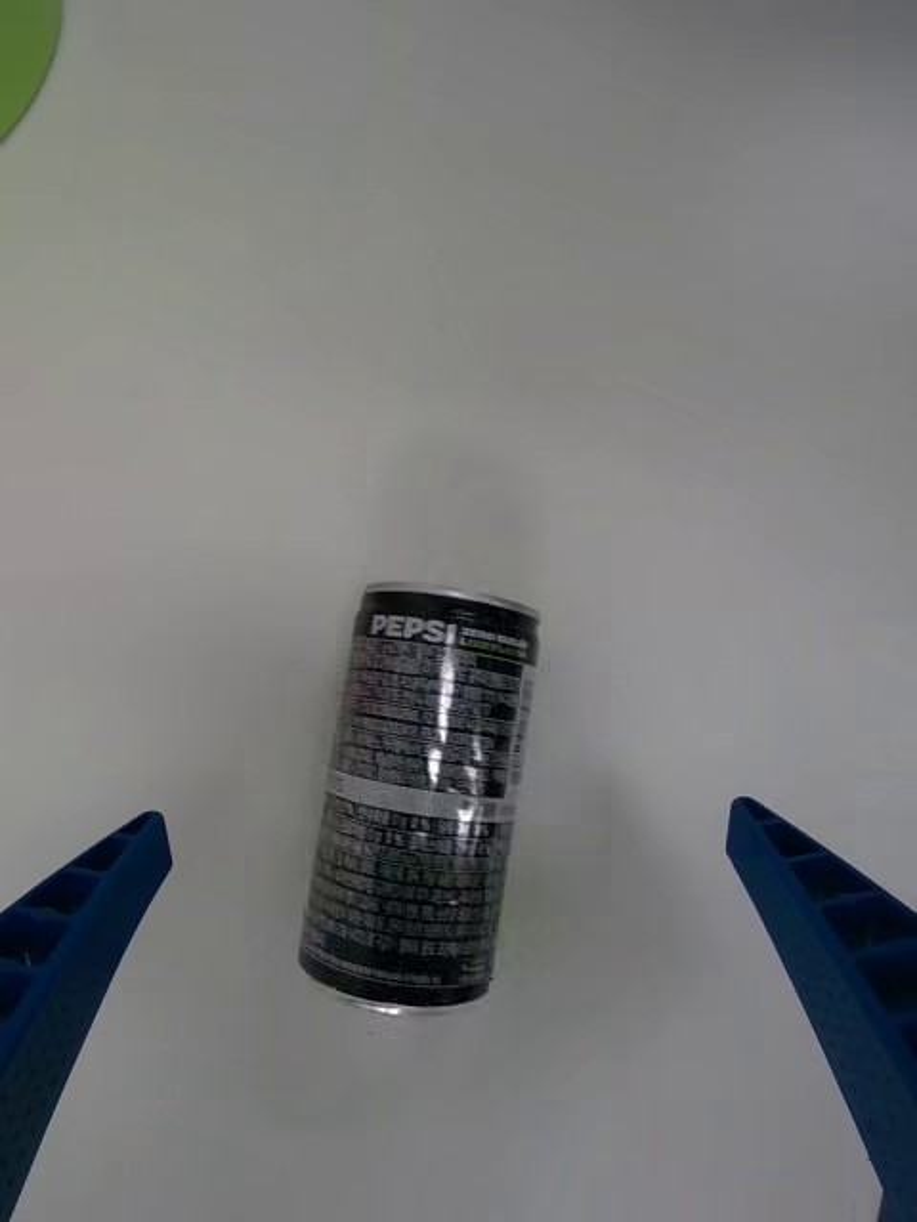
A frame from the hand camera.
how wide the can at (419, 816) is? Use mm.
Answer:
My estimate is 50 millimetres.
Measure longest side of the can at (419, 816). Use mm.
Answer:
Roughly 103 millimetres.
